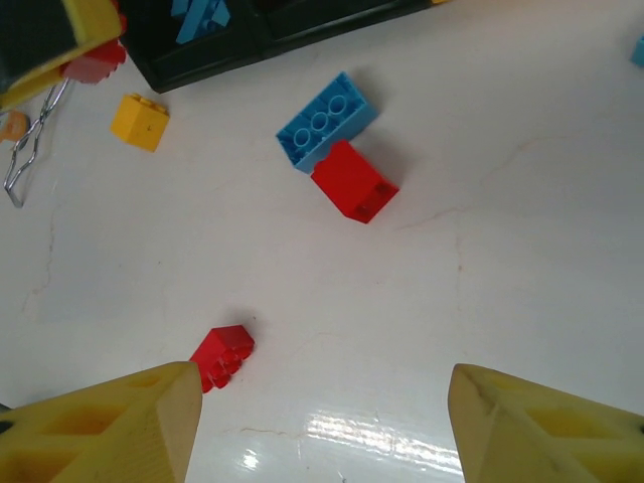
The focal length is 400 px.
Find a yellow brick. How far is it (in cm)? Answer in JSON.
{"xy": [139, 123], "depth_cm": 35.7}
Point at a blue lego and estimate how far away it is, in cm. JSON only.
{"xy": [338, 115], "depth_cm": 25.5}
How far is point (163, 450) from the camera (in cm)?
7.5
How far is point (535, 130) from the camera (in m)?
0.216
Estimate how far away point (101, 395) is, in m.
0.073
